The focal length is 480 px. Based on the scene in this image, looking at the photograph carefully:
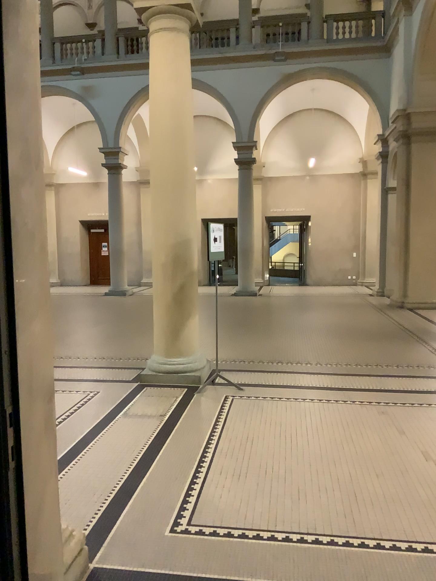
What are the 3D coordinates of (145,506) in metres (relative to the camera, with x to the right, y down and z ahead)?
(-0.43, 1.34, 2.90)

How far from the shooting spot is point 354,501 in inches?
115

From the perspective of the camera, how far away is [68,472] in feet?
11.0

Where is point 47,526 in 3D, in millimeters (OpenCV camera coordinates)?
(-618, 885, 1758)

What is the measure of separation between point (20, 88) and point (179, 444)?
9.95ft

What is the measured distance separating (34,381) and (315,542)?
175cm

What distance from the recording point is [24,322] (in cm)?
149

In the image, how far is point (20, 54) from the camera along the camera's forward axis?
1365 millimetres

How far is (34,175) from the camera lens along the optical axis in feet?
4.92

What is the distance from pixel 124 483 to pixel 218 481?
61 cm

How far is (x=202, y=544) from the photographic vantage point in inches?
99.4

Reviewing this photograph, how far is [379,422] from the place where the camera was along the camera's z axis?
420cm

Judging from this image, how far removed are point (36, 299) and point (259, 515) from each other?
6.34 feet

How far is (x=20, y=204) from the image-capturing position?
1481 millimetres

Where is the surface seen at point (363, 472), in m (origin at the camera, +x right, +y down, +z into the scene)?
(1.00, 1.29, 3.31)

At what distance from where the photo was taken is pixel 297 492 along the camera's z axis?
304cm
